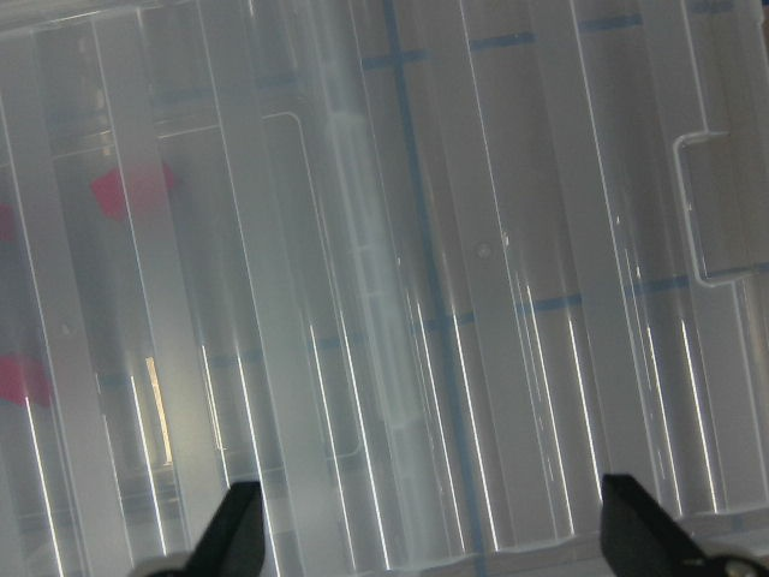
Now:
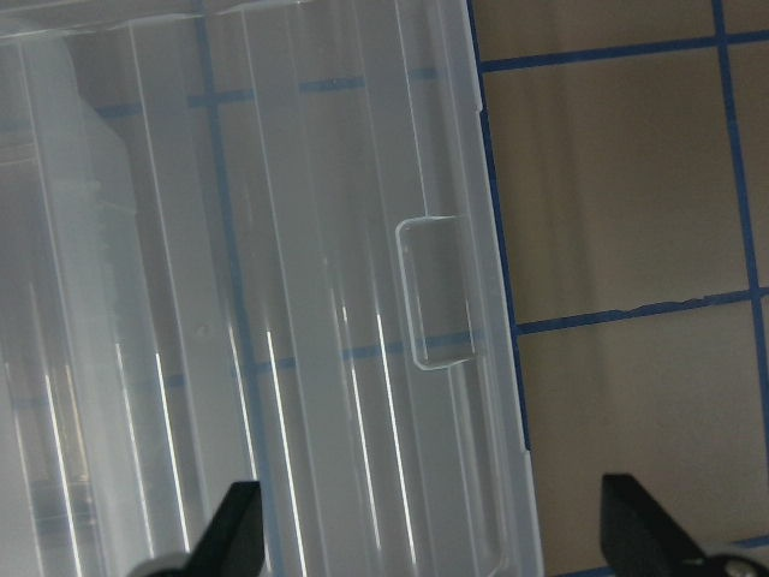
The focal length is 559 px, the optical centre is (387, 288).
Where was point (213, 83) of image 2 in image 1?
[397, 43]
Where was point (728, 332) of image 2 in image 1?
out of view
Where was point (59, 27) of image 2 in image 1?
out of view
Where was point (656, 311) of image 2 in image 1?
out of view
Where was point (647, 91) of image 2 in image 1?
out of view
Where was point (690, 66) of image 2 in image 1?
out of view
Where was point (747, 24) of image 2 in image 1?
out of view
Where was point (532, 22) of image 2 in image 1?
out of view
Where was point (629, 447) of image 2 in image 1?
out of view
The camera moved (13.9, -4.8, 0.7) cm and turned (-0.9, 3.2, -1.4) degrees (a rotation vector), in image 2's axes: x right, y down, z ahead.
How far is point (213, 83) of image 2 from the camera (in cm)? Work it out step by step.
Match in image 1: (397, 43)
Lens distortion: small
Without the rotation = (397, 43) rotated by (0.9, -3.2, 1.4) degrees = (372, 32)
Parallax in x = 372 − 213 = 159 px
Pixels from centre = 372 − 387 = -15 px
Depth = (focal length × move right − pixels from centre × move ahead) / parallax = (559 × 13.9 − (-15) × 0.7) / 159 = (7770.1 − (-10.5)) / 159 = 7780.6 / 159 = 48.9 cm
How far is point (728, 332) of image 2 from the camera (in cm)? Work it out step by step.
Match in image 1: out of view, so can't triangulate
Depth ≈ 53.0 cm
